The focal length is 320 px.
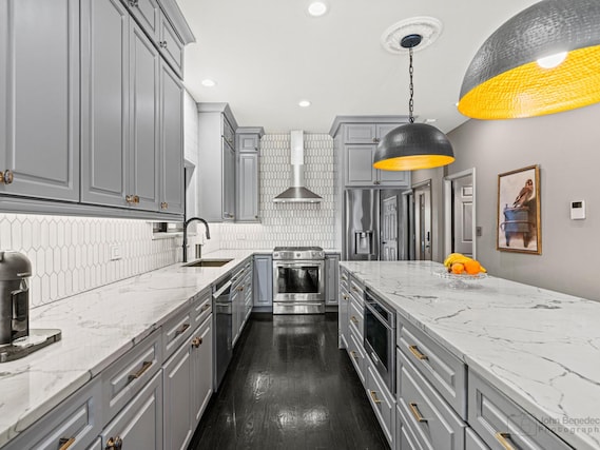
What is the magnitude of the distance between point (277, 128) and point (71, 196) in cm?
408

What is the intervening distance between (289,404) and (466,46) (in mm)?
3219

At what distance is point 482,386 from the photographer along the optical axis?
3.12 ft

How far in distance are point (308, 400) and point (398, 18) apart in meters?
2.90

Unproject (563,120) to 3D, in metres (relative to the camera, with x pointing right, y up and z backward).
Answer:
(2.54, 1.01, -3.21)

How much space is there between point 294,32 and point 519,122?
2874 mm

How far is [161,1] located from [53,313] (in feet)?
6.36

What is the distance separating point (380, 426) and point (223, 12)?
3025 millimetres

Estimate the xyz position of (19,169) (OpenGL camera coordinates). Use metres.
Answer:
(-0.87, 0.17, -0.96)

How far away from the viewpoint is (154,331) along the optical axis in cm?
129

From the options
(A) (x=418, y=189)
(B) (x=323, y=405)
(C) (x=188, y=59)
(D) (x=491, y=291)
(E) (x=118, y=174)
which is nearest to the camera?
(E) (x=118, y=174)

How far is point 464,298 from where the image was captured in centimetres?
169

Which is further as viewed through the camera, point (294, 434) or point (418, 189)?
point (418, 189)

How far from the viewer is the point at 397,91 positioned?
12.0 ft

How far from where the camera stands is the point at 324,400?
2396 millimetres

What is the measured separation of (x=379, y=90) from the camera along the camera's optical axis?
3.63 m

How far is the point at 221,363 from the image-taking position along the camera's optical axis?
250 centimetres

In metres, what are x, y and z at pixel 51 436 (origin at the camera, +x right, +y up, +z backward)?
(-0.58, -0.49, -0.72)

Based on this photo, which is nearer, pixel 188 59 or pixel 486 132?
pixel 188 59

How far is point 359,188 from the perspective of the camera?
4.63 metres

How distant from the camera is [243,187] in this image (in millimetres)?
4927

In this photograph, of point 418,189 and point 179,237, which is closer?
point 179,237

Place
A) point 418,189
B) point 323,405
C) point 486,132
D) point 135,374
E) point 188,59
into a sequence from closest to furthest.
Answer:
point 135,374, point 323,405, point 188,59, point 486,132, point 418,189
